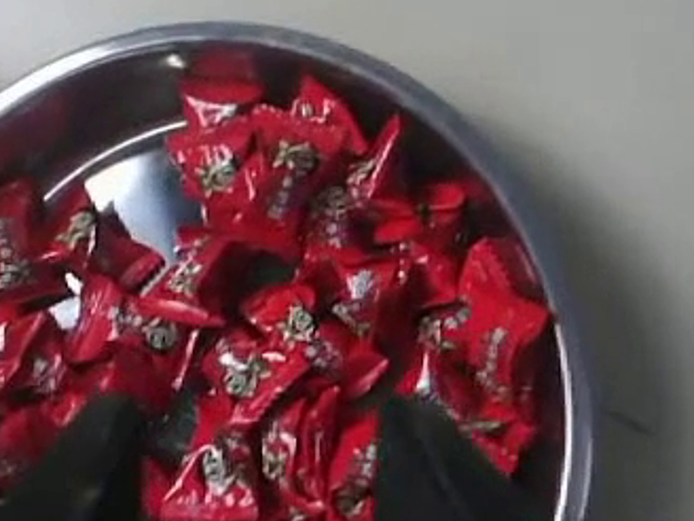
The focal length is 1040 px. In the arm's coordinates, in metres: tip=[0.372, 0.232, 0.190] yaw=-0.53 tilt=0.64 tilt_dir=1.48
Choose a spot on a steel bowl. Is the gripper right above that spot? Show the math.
Steel bowl: pixel (87, 119)
Spot straight below the gripper: (458, 438)
Offset right in the picture ≈ -0.119 m
Offset up in the picture ≈ 0.103 m
Picture right, in the arm's axes = (cos(yaw), sin(yaw)) = (cos(-0.53), sin(-0.53)) = (0.863, -0.506)
Picture up, in the arm's axes = (-sin(yaw), cos(yaw)) = (0.506, 0.863)
Move = offset right * picture right + offset up * picture up = -0.119 * (0.863, -0.506) + 0.103 * (0.506, 0.863) = (-0.051, 0.149) m
Target = tip + move = (0.372, 0.232) + (-0.051, 0.149) = (0.321, 0.381) m
Distance to move = sqrt((-0.051)^2 + 0.149^2) = 0.157 m
Lined up (within 0.02 m)? 0.157 >= 0.02, so no
